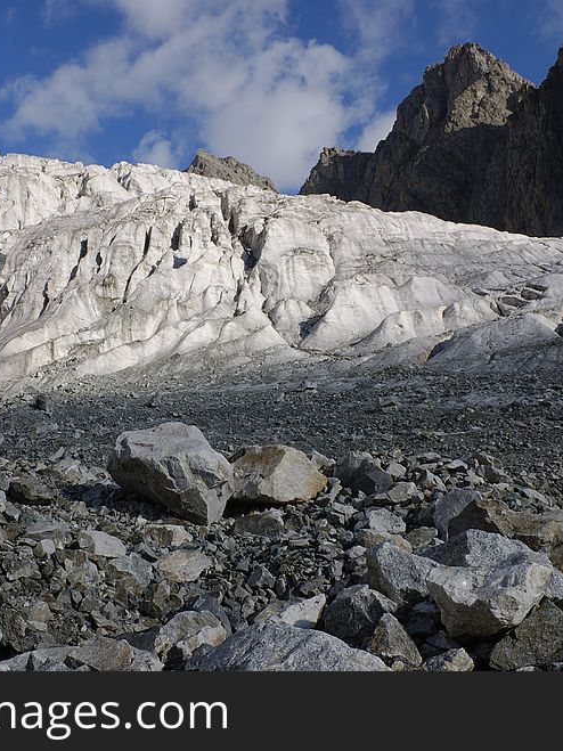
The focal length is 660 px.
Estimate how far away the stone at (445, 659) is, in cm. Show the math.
Opposite edges: (423, 664), (474, 664)
Actual size ≈ 35.3 cm
Size in pixels = 474 - 423 = 51 px
Depth = focal length × actual size / size in pixels = 660 × 35.3 / 51 = 456.8 cm
